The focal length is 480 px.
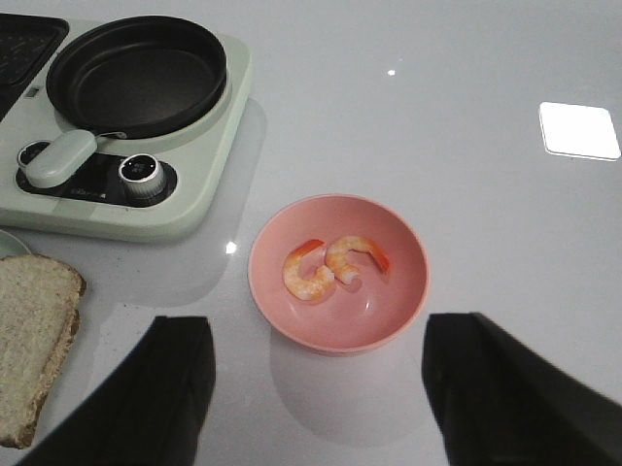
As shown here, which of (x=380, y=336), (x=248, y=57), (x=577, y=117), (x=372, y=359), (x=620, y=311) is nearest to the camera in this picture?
(x=380, y=336)

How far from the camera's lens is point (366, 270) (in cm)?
40.4

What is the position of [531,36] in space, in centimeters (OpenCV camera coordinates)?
(28.5, -23.7, 61.8)

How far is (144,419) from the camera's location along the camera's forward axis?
3.20 inches

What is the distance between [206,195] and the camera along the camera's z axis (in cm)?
40.1

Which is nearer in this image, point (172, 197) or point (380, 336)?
point (380, 336)

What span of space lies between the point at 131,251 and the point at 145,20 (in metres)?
0.247

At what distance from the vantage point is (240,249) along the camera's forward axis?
17.07 inches

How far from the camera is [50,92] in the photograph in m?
0.440

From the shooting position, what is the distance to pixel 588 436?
0.069 m

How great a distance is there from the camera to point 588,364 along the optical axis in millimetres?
374

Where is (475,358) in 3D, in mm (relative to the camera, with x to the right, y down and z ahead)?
(34, 28, 97)

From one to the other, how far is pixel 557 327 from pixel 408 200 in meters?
0.167

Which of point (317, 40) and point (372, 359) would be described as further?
point (317, 40)

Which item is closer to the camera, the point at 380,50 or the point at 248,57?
the point at 248,57

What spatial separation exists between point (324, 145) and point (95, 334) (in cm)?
28.2

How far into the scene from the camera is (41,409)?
0.328 meters

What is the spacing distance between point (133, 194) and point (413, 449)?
0.933ft

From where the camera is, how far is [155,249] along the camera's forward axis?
17.04 inches

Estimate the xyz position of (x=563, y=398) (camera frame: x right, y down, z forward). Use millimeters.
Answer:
(42, 29, 79)

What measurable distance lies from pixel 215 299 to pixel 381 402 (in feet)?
0.515

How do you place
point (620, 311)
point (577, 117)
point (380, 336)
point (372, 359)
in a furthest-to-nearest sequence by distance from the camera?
point (577, 117), point (620, 311), point (372, 359), point (380, 336)

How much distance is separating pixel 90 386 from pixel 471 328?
34.2 centimetres
